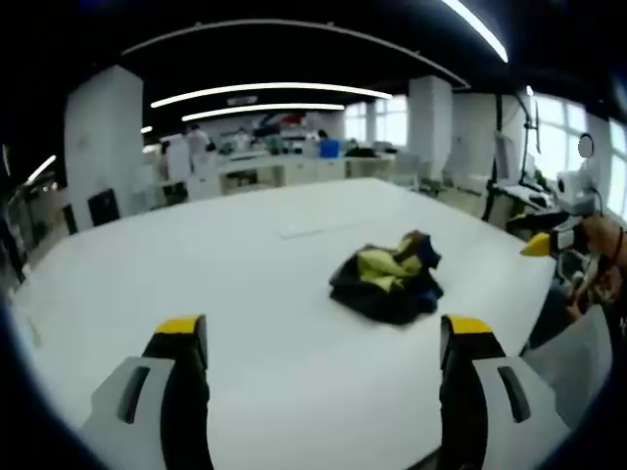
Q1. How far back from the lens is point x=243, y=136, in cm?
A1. 515.9 cm.

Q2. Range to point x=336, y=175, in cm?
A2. 260.3 cm.

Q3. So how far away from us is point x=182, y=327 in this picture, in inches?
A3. Estimated at 3.0 in.

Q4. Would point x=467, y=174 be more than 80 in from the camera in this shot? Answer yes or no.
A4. yes

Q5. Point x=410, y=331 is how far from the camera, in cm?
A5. It's roughly 27.3 cm from the lens.

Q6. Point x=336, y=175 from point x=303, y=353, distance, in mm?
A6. About 2519 mm.

